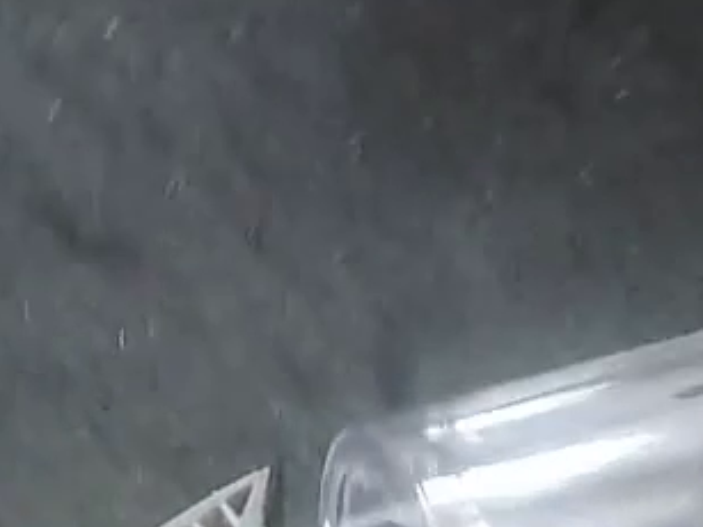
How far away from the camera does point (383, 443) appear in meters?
0.158

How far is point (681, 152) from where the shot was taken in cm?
13.9

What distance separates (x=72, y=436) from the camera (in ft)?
0.590

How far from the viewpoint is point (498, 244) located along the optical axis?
0.149m

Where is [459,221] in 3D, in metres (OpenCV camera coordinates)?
(0.015, -0.006, 0.150)

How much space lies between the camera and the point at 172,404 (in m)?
0.171

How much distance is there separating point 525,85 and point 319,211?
0.116 ft

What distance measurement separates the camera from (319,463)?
0.166m

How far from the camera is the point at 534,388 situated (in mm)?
152

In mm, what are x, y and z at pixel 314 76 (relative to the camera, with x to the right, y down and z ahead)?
(-5, -26, 152)

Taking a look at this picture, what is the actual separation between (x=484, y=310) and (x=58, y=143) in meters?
0.071

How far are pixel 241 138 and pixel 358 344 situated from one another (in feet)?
0.116

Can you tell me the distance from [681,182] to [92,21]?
3.47 inches

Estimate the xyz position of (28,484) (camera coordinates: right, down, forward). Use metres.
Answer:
(-0.057, 0.039, 0.185)

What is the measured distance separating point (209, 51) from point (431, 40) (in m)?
0.033

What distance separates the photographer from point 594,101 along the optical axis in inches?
5.55

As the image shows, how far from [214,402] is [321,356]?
0.068ft

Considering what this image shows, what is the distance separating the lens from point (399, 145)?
0.150 metres
